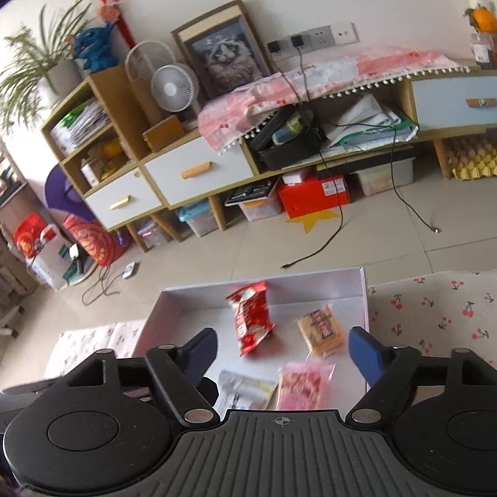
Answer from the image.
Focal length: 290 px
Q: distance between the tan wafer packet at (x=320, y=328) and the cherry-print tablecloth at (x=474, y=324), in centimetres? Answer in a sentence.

In the real scene, the tan wafer packet at (x=320, y=328) and the cherry-print tablecloth at (x=474, y=324) are separated by 15.1 cm, point to point.

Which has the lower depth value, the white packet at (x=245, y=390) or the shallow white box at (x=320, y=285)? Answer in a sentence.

Of the two, the white packet at (x=245, y=390) and the shallow white box at (x=320, y=285), the one nearest the camera is the white packet.

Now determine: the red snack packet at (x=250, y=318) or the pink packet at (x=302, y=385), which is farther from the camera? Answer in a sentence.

Between the red snack packet at (x=250, y=318) and the pink packet at (x=302, y=385), the one lying at greater depth is the red snack packet.

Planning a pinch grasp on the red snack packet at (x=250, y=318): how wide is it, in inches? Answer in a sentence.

The red snack packet at (x=250, y=318) is approximately 1.5 in in width.

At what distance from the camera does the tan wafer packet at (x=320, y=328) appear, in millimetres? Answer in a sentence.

The tan wafer packet at (x=320, y=328) lies at roughly 261 mm from the camera.

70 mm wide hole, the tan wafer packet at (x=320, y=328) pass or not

Yep

